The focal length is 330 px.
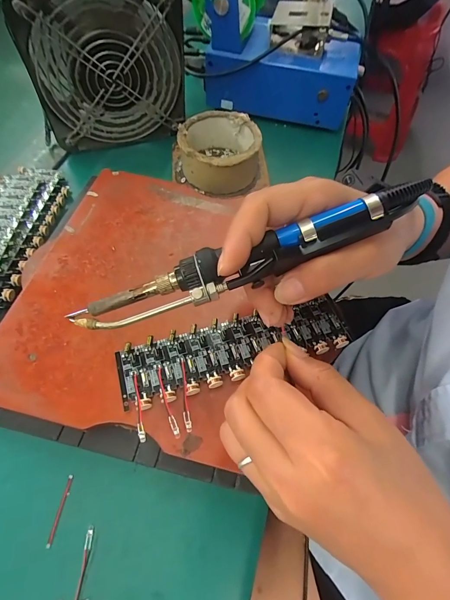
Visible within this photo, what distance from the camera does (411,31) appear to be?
1142 millimetres

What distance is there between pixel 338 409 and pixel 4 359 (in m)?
0.215

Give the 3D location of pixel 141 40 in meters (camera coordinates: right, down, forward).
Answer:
(-0.079, -0.245, 0.310)

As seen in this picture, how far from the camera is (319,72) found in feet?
1.244

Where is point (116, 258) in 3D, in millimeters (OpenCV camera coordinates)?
(-90, -34, 271)

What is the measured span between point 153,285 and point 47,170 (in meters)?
0.270

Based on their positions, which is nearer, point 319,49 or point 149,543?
point 149,543

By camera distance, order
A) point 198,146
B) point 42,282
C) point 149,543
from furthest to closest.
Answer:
point 198,146 → point 42,282 → point 149,543

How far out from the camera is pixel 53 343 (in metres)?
0.232

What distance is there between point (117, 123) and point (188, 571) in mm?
417

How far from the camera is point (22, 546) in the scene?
0.673 ft

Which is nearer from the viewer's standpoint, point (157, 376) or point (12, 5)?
point (157, 376)

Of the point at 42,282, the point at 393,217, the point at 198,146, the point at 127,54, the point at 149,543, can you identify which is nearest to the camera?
the point at 393,217

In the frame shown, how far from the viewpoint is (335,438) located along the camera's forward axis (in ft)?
0.450

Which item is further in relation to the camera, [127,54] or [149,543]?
[127,54]

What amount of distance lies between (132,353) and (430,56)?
163.2cm

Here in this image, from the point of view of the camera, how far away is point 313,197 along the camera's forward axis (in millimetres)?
181

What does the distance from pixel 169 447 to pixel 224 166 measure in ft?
0.854

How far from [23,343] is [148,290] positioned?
11.2cm

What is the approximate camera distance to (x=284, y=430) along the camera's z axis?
0.143 metres

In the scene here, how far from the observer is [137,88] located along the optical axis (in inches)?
13.61

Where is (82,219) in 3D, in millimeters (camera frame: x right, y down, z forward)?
(-126, -72, 291)

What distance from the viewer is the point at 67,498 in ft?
0.711
